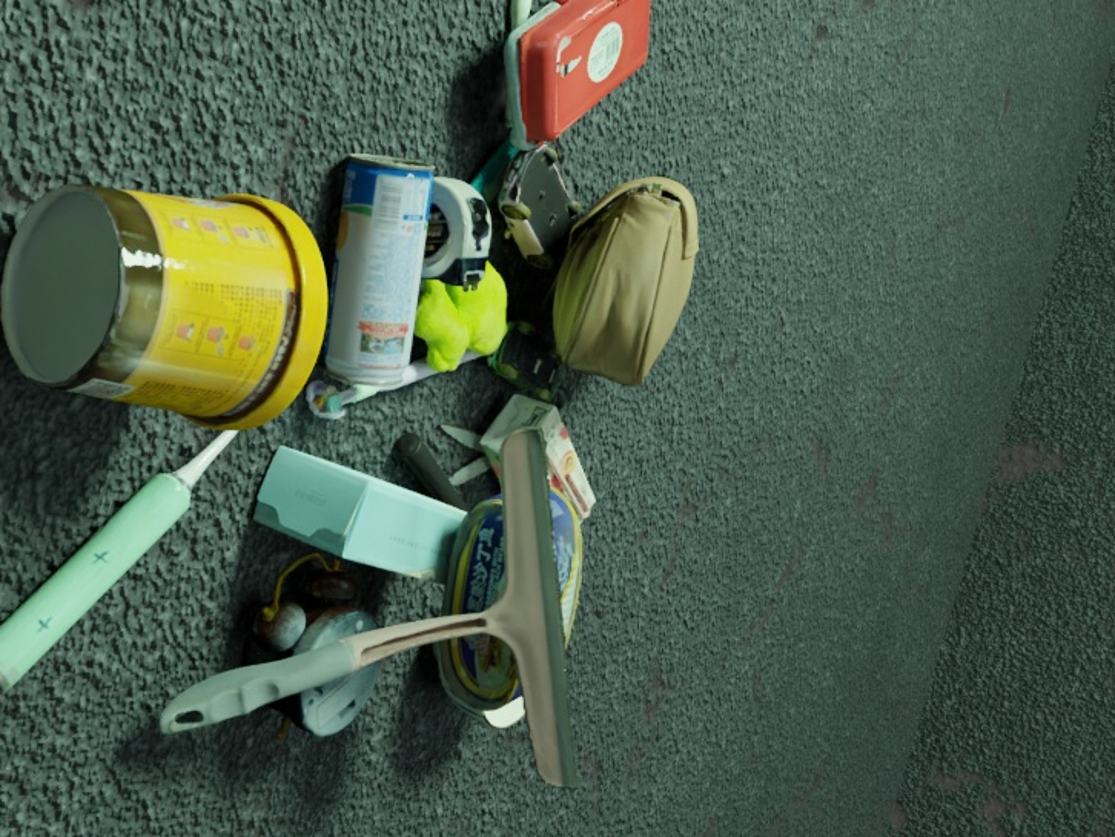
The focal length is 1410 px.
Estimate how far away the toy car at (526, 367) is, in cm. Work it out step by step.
Edges: (488, 355), (558, 403)
Real size ≈ 6.2 cm
Size in pixels = √((558 − 488)² + (403 − 355)²) = 85 px
Depth = focal length × real size / size in pixels = 1410 × 6.2 / 85 = 102.8 cm
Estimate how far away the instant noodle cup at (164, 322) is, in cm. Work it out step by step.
Edges: (0, 308), (328, 308)
Real size ≈ 15.6 cm
Size in pixels = 328 − 0 = 328 px
Depth = focal length × real size / size in pixels = 1410 × 15.6 / 328 = 67.1 cm
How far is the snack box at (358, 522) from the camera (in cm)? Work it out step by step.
Edges: (261, 483), (449, 550)
Real size ≈ 12.8 cm
Size in pixels = √((449 − 261)² + (550 − 483)²) = 200 px
Depth = focal length × real size / size in pixels = 1410 × 12.8 / 200 = 90.2 cm
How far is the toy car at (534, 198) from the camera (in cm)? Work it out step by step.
Edges: (514, 158), (557, 256)
Real size ≈ 7.5 cm
Size in pixels = √((557 − 514)² + (256 − 158)²) = 107 px
Depth = focal length × real size / size in pixels = 1410 × 7.5 / 107 = 98.8 cm
